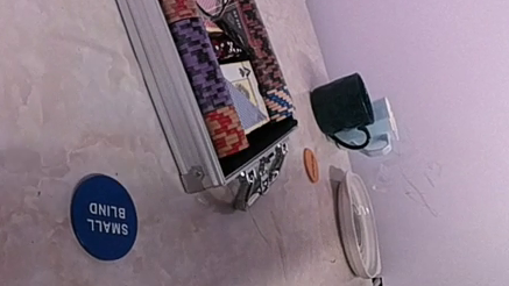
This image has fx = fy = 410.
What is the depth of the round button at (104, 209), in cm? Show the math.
True span ≈ 4.9 cm
Edges: (104, 174), (104, 259)
Apparent span = 259 - 174 = 85 px
Depth = focal length * true span / apparent span = 410 * 4.9 / 85 = 23.6 cm
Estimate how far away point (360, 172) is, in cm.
84.3
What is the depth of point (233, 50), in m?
0.39
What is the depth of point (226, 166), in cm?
29.7
